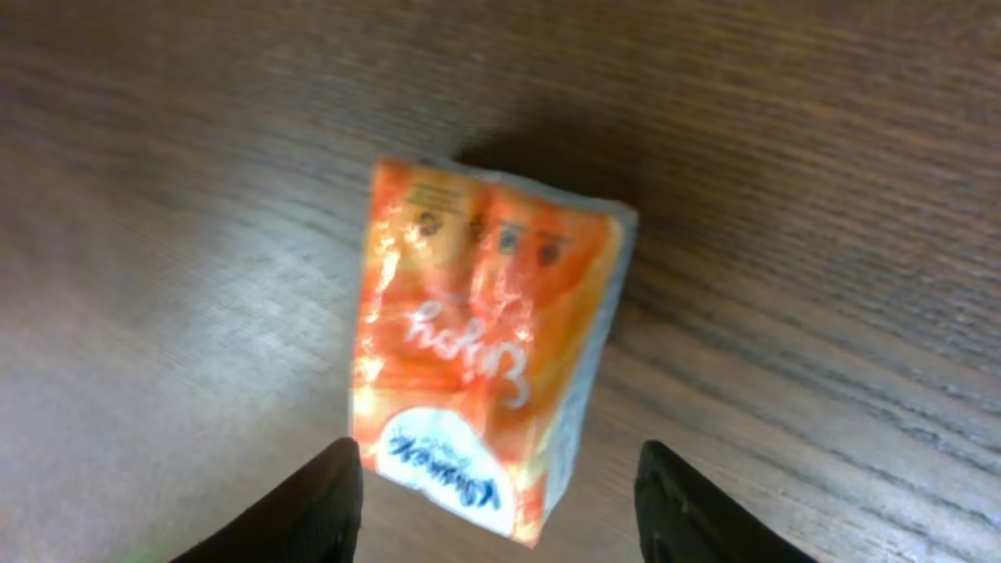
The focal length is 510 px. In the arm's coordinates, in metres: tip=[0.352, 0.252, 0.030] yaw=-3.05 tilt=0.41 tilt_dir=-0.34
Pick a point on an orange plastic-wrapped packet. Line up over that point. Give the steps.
Orange plastic-wrapped packet: at (498, 251)
Going straight down, the gripper lands at: (507, 446)
Offset right in the image ≈ -0.002 m
Offset up in the image ≈ 0.039 m
Image right, in the arm's axes = (cos(yaw), sin(yaw)) = (cos(-3.05), sin(-3.05)) = (-0.996, -0.091)
Image up, in the arm's axes = (-sin(yaw), cos(yaw)) = (0.091, -0.996)
Move = offset right × image right + offset up × image up = -0.002 × (-0.996, -0.091) + 0.039 × (0.091, -0.996) = (0.006, -0.039) m
New position = tip + move = (0.352, 0.252) + (0.006, -0.039) = (0.358, 0.213) m
Distance to move = √(0.006² + (-0.039)²) = 0.039 m
Already lined up (within 0.02 m)? 0.039 ≥ 0.02, so no
